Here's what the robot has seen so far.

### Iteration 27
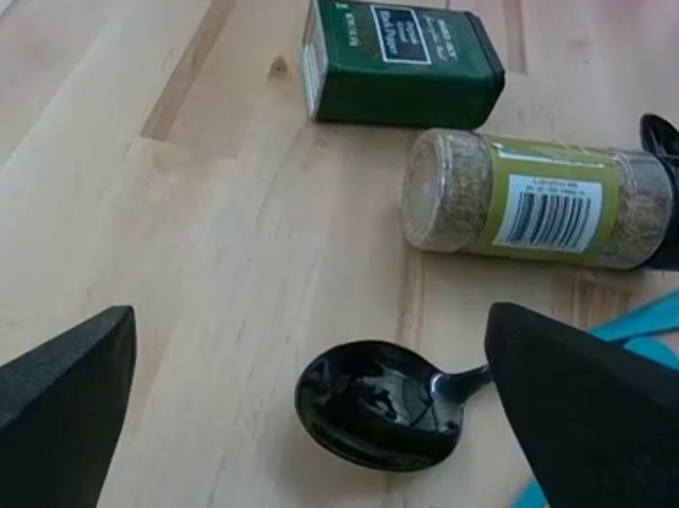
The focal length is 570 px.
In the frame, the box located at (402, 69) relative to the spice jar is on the left.
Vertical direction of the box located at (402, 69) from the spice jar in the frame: up

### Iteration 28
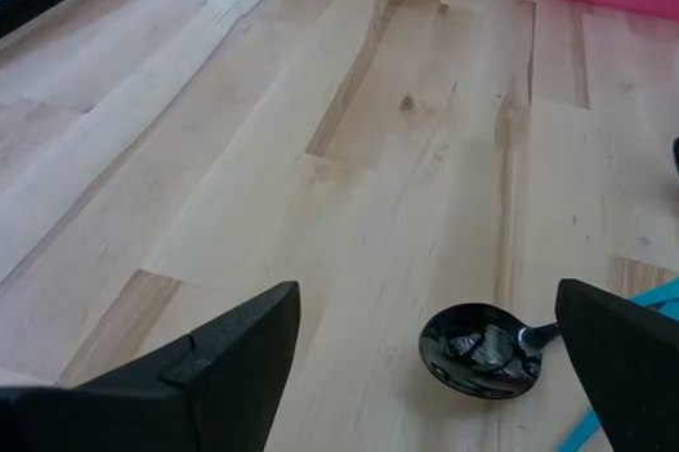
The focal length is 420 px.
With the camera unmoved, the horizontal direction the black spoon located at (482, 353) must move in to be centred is left.
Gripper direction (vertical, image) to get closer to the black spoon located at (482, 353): down.

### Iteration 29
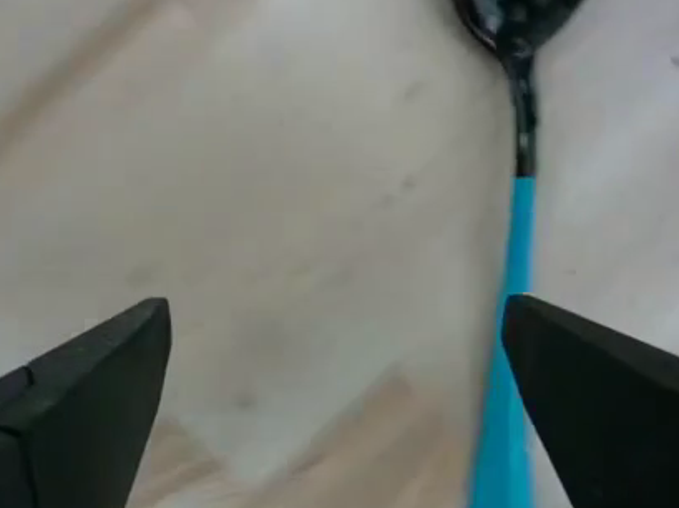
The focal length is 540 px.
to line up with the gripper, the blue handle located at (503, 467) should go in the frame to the left.
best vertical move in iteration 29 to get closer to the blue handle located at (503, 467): down
